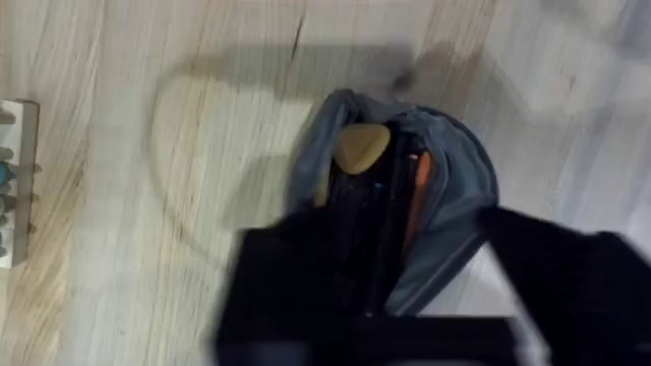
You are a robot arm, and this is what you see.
what is distance between the spot at (179,270) and the spot at (351,31)
Measure in mm. 230 millimetres.
Of the spot at (401,292) and the spot at (525,119), which one is farther from the camera? The spot at (525,119).
distance from camera to the spot at (351,150), in mm? 254 millimetres.
Is the spot at (351,31) less than 500 millimetres out from the lens? Answer yes or no. Yes.
how far away is the spot at (85,189) from the camera in this shot
Measure in mm. 287 millimetres.
Give me the range from the camera to the spot at (173,178). Measure in mm. 287 millimetres.
what depth is the spot at (179,270) at
Measure in mm. 301 millimetres.
